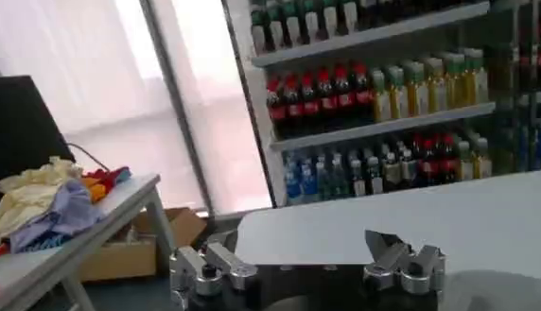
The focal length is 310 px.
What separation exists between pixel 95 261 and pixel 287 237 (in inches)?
70.31

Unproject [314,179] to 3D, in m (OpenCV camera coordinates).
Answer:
(0.194, 0.103, 1.354)

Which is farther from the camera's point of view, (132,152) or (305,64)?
(132,152)

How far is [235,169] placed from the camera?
209.8 cm

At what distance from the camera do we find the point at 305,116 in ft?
4.29

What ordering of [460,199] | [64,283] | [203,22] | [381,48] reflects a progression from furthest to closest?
[203,22] → [381,48] → [64,283] → [460,199]

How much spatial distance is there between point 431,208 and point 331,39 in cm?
88.6

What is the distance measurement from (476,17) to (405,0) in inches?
13.45

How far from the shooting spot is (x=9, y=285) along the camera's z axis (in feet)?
1.89

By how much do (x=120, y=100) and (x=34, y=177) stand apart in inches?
52.76

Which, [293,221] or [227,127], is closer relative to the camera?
[293,221]

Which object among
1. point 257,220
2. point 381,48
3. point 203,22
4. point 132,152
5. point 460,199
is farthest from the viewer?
point 132,152

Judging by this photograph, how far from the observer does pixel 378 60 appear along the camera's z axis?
1464 millimetres

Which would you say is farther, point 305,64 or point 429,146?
point 305,64

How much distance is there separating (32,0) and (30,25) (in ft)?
0.48

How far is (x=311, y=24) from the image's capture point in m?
1.20

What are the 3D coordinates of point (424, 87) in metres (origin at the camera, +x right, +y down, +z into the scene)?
(0.596, -0.263, 1.180)

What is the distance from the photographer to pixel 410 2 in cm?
114.2

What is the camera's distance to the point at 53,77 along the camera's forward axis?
2069mm

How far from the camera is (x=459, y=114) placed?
3.822ft

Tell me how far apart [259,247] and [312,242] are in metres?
0.09

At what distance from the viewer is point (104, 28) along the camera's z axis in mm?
1920

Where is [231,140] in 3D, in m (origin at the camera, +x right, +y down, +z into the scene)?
(-0.251, -0.098, 2.034)
